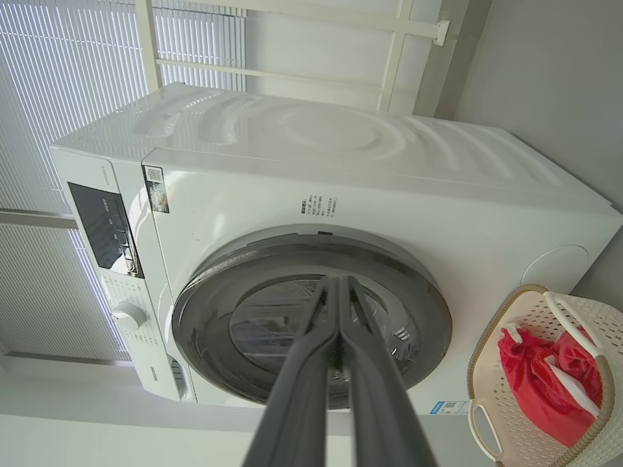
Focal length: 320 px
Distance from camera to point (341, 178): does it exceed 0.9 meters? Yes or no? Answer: No.
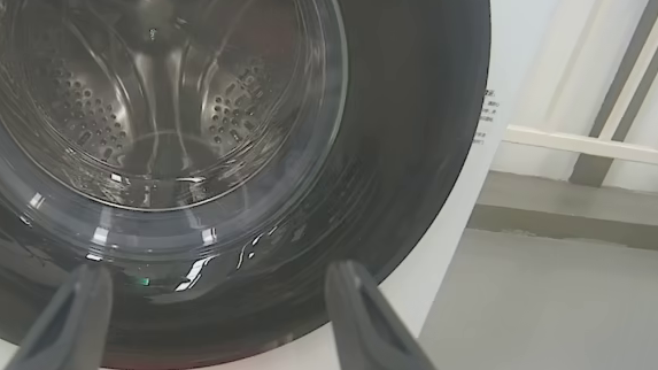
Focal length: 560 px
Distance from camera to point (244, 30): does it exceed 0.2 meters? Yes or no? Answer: Yes.
